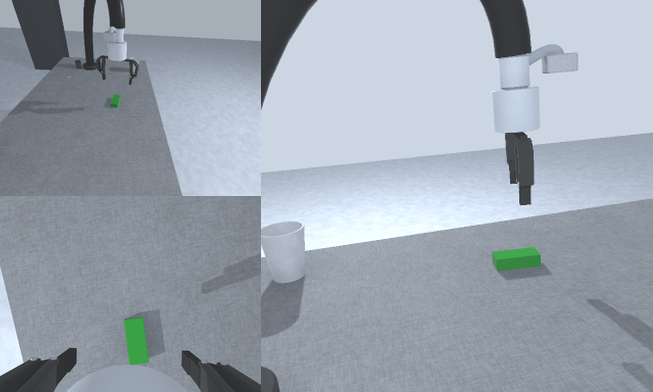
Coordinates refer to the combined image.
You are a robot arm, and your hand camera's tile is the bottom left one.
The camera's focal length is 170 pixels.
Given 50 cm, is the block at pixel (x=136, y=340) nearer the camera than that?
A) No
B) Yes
B) Yes
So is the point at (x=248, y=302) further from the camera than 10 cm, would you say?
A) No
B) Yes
B) Yes
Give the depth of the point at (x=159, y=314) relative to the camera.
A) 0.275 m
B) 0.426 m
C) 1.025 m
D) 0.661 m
A) 0.275 m
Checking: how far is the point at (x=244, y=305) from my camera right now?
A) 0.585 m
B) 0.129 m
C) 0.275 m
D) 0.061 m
C) 0.275 m
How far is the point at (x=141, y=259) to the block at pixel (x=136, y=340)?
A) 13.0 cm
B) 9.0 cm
A) 13.0 cm
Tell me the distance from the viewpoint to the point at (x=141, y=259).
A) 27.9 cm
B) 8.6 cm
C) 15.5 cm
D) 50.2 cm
A) 27.9 cm
